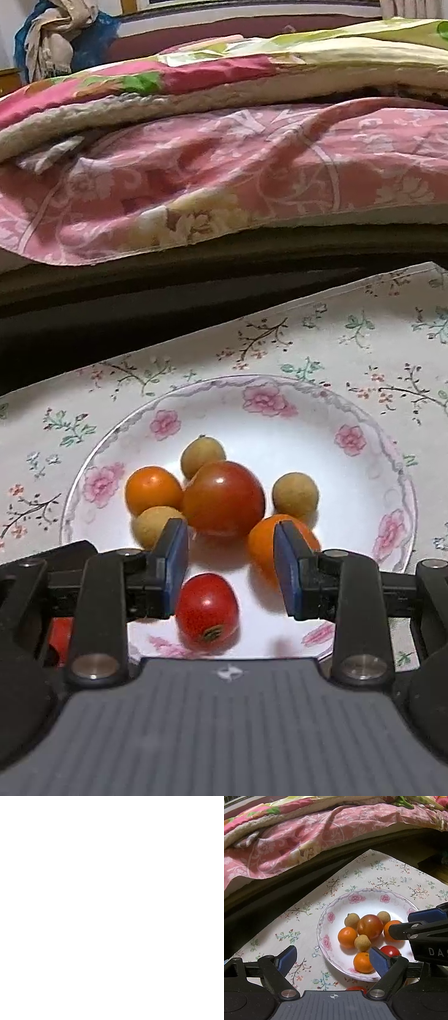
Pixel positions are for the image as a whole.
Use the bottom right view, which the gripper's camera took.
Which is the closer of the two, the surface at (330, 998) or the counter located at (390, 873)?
the surface at (330, 998)
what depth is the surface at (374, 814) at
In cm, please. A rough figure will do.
37 centimetres
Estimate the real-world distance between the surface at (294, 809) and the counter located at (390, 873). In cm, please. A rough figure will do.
30 centimetres
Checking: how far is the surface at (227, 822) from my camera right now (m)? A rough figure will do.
0.27 metres
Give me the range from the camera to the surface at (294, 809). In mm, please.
293 millimetres
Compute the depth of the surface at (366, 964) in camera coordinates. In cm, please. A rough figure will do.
19 centimetres
